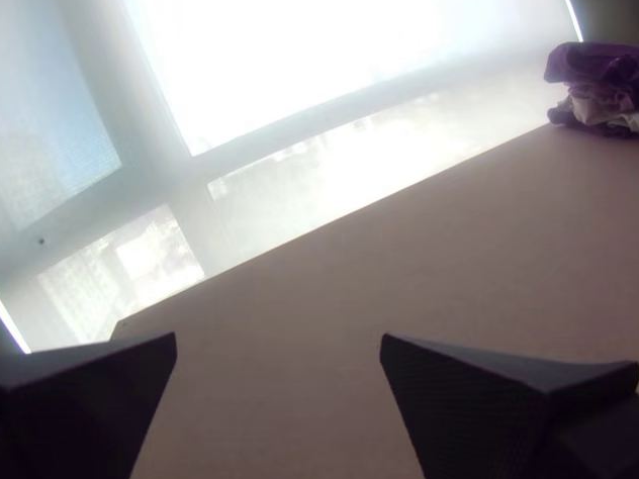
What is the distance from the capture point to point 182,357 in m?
0.326

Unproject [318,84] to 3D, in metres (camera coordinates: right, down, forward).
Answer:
(0.005, -0.303, 0.636)

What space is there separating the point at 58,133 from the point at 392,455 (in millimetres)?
742

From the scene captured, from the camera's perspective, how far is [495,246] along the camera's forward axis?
0.323 meters

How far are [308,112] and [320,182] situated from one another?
141mm

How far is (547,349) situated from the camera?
0.193 metres

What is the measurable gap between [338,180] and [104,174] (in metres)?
0.467

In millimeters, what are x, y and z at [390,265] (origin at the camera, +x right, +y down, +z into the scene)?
(75, 27, 362)

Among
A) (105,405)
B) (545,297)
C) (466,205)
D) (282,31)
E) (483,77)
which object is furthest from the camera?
(483,77)

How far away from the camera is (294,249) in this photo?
48.1cm

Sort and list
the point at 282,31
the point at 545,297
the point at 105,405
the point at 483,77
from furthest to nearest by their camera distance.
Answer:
the point at 483,77, the point at 282,31, the point at 545,297, the point at 105,405

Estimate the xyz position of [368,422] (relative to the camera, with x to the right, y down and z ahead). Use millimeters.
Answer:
(34, 115, 199)

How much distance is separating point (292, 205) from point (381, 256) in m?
0.339

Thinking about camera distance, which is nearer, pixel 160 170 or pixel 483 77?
pixel 160 170

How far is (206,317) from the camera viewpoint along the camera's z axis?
1.269ft

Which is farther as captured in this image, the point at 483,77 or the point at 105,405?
the point at 483,77

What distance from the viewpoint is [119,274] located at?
0.636 metres

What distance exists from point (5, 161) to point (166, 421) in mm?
674

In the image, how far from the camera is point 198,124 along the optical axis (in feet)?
1.974

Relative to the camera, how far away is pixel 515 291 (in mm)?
256

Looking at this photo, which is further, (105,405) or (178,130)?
(178,130)

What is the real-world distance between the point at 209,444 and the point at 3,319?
786 millimetres

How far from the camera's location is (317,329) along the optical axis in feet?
1.000
